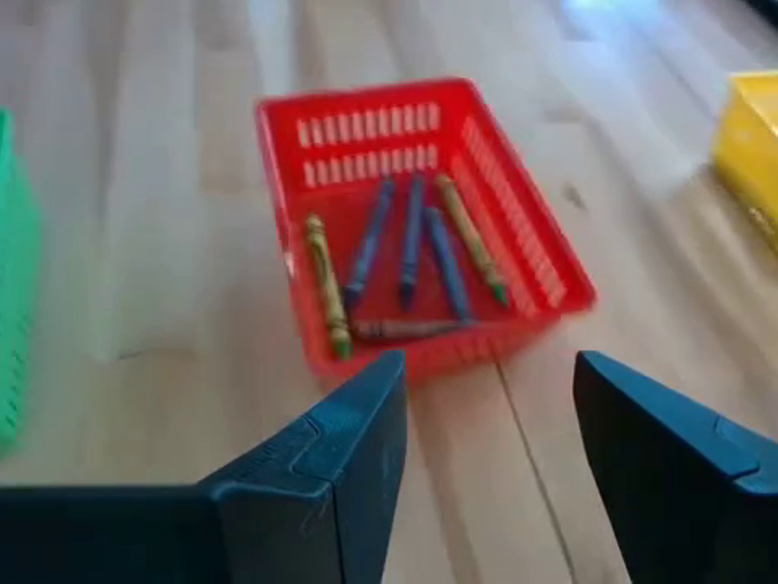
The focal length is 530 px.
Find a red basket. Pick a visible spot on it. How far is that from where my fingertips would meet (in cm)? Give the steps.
Where the fingertips would meet: pixel (505, 382), depth ≈ 10.9 cm
Red basket: pixel (370, 99), depth ≈ 27.0 cm
Forward = object depth − fingertip depth = 27.0 − 10.9 = 16.1 cm
Right of the fingertips ≈ -5.3 cm
Down from the fingertips ≈ -11.7 cm
Distance = √(forward² + right² + down²) = √(16.1² + (-5.3)² + (-11.7)²) = 20.6 cm
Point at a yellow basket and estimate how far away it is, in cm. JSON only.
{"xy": [773, 146], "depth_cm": 28.9}
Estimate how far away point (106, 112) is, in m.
0.32
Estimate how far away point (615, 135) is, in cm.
36.0
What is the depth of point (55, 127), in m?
0.31
